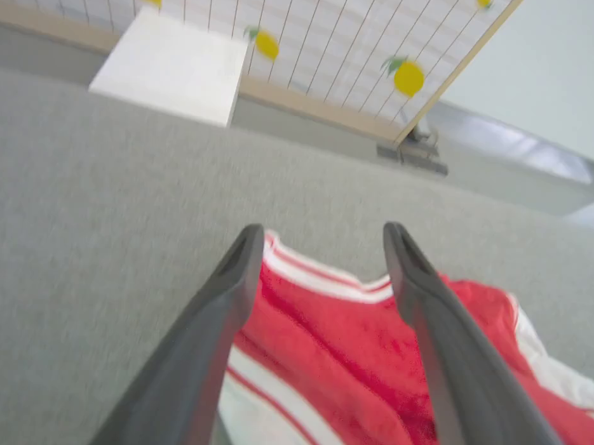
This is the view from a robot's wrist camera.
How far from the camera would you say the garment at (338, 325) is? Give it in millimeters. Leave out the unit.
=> 206
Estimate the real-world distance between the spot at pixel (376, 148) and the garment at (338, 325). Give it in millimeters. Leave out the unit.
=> 739
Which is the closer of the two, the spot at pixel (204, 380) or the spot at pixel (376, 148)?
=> spot at pixel (204, 380)
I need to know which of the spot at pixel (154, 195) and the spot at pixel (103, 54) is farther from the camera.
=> spot at pixel (103, 54)
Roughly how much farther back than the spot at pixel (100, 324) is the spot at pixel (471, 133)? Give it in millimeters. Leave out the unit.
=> 906
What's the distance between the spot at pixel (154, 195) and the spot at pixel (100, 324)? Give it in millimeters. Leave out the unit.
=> 87
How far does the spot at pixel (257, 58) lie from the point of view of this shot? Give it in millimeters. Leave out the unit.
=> 691
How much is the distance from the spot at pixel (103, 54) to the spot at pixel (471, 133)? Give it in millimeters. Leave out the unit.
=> 1136
